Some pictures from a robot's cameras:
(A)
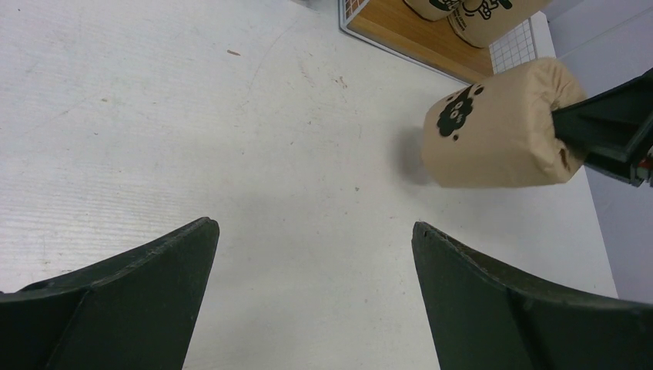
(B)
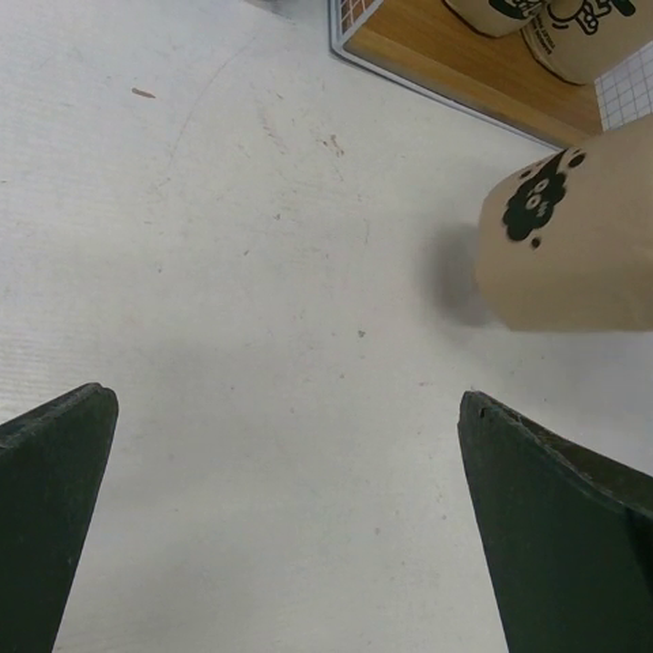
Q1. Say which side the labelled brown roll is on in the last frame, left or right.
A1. Right.

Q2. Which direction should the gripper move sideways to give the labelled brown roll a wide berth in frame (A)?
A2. Left.

